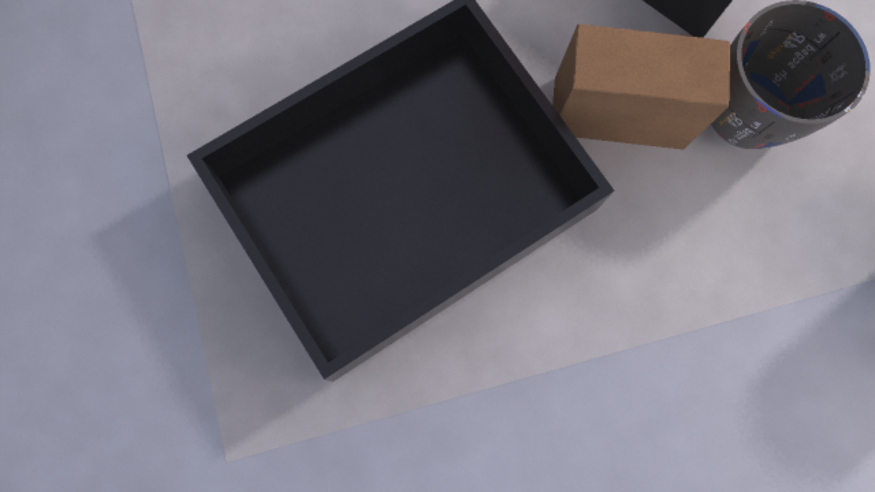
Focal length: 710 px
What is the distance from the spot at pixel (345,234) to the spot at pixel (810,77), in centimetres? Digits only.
35.2
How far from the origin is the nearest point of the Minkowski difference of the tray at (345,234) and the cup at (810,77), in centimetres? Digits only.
10.0
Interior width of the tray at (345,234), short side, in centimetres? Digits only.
15.9
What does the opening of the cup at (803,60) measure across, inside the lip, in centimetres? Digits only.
8.1
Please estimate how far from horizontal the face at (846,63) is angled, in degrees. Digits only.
87
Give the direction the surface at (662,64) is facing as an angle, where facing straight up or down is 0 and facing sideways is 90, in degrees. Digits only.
0
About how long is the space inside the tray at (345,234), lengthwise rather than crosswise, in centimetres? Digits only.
20.9
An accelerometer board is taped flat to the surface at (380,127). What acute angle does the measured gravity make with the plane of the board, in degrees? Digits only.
90
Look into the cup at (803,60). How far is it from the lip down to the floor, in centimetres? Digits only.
7.6
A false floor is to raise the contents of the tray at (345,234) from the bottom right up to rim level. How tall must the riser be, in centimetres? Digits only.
4.1
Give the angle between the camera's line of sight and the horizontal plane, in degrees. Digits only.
78
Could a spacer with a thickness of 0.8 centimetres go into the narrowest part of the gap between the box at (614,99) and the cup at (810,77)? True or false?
false
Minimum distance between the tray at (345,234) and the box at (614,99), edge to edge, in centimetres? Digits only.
0.5
